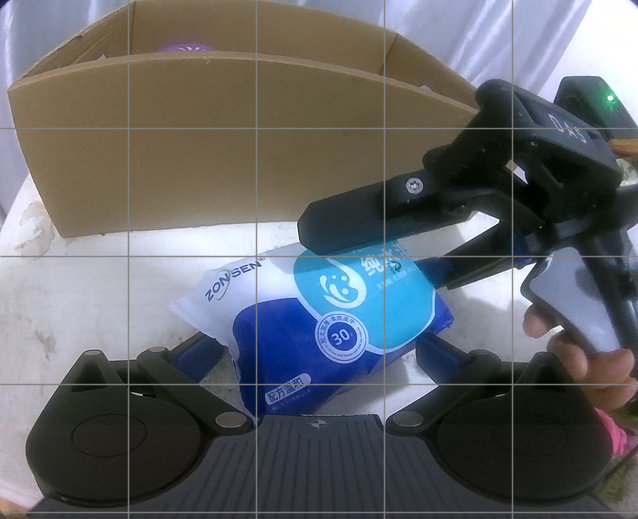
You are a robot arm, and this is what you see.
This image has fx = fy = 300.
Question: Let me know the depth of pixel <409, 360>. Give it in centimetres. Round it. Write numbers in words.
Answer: nineteen centimetres

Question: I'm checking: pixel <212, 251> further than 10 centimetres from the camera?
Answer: yes

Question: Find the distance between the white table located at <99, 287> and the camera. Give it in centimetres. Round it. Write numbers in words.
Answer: fifteen centimetres

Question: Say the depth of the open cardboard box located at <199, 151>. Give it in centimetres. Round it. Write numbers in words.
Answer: sixteen centimetres

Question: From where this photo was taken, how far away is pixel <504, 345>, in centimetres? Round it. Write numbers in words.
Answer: twenty-two centimetres

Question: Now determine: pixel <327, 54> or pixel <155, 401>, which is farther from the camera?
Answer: pixel <327, 54>

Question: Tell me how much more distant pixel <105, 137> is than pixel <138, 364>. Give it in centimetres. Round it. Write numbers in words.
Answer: five centimetres

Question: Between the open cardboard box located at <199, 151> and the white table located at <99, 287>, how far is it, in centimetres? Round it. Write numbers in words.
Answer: eleven centimetres

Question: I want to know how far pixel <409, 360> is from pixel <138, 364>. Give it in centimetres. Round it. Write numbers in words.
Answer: seventeen centimetres

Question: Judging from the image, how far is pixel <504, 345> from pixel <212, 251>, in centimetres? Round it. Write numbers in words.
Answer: twenty-five centimetres

